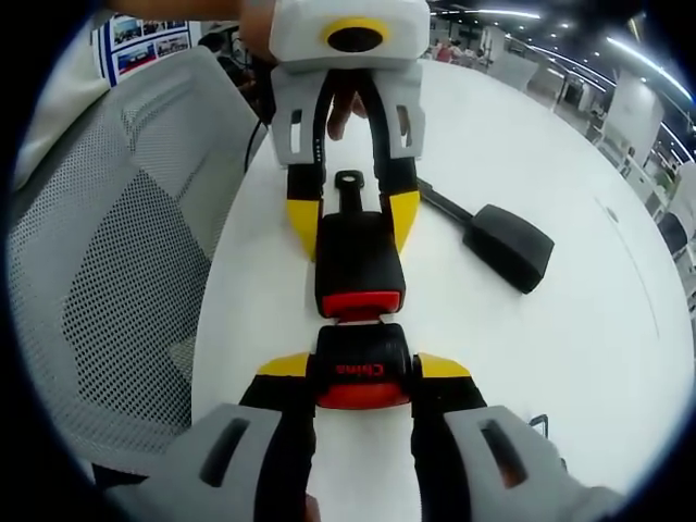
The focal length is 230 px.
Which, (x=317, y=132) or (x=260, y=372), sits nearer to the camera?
(x=260, y=372)

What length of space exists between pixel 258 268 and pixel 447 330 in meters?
0.15

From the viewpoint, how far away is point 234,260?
0.576 ft

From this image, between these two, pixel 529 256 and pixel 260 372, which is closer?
pixel 260 372

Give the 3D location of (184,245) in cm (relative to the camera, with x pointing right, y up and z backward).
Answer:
(-26.5, 2.5, -28.6)

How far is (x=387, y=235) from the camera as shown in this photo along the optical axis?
0.501 feet

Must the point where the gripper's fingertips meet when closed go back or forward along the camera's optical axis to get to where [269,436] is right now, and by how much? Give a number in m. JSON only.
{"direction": "back", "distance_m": 0.078}

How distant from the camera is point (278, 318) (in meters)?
0.15

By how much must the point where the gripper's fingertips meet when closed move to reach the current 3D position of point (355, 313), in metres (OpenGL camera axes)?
(-0.004, 0.031, -0.006)

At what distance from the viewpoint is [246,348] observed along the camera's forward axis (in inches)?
5.29

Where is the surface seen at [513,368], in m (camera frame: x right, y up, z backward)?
(0.114, -0.077, -0.125)

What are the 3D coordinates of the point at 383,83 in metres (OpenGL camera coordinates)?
(0.016, 0.105, -0.106)

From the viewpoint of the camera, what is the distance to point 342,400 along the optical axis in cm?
10.2

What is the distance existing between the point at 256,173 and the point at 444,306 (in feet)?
0.82

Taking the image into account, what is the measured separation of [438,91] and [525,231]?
1.822 feet

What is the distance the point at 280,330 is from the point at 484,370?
0.14 m

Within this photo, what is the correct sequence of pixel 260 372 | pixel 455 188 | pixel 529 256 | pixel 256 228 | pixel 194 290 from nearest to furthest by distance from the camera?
pixel 260 372 → pixel 529 256 → pixel 256 228 → pixel 455 188 → pixel 194 290

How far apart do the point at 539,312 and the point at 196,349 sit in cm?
27.6

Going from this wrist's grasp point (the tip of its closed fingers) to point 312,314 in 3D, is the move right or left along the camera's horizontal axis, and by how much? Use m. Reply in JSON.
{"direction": "left", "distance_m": 0.033}

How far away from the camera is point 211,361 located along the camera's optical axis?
0.413ft

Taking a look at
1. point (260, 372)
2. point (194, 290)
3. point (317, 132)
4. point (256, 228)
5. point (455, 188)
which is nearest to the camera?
point (260, 372)

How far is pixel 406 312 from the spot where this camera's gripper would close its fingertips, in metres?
0.05

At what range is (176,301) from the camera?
10.09 inches

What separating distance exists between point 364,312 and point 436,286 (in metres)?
0.07

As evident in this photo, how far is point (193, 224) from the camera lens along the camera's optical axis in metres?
0.30

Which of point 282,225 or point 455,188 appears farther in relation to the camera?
point 455,188

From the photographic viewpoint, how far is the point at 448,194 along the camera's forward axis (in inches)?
9.06
